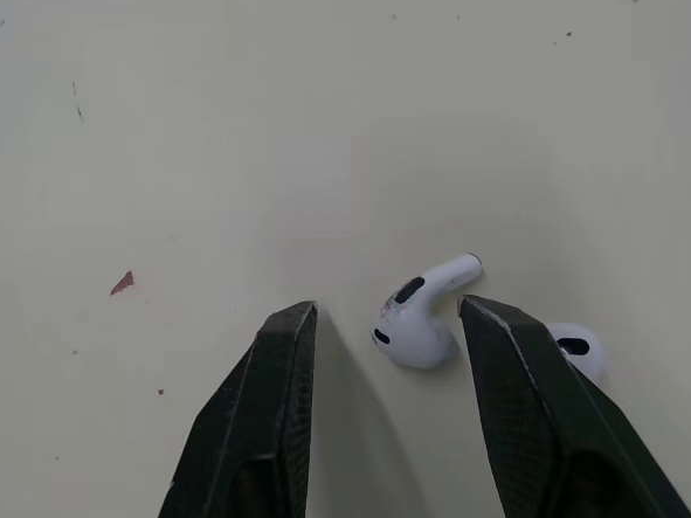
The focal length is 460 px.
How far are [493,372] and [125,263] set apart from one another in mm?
93

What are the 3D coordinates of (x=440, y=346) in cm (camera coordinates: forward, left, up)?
(10.4, -2.2, -2.0)

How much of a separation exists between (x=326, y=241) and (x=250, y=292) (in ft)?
0.075

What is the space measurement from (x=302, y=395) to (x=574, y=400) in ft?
0.138

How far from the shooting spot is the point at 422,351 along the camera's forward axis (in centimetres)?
10.3

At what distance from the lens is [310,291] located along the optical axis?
113mm

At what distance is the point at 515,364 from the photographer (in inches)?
2.73

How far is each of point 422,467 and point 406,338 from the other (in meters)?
0.031

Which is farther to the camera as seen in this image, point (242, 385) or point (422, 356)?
point (422, 356)

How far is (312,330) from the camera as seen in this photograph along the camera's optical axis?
0.305 feet

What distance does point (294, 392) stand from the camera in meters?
0.070

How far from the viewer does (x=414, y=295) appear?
0.105 m

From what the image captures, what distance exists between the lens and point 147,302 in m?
0.115

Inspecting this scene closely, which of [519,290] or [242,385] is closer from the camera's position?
[242,385]

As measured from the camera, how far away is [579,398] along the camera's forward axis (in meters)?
0.062

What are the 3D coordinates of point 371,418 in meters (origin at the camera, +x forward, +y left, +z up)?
(0.107, -0.006, -0.038)

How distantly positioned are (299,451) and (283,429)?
0.044ft

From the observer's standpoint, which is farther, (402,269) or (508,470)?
(402,269)

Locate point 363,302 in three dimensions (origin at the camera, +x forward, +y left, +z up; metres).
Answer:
(0.112, -0.004, -0.011)

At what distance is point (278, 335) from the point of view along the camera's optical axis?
7.7cm
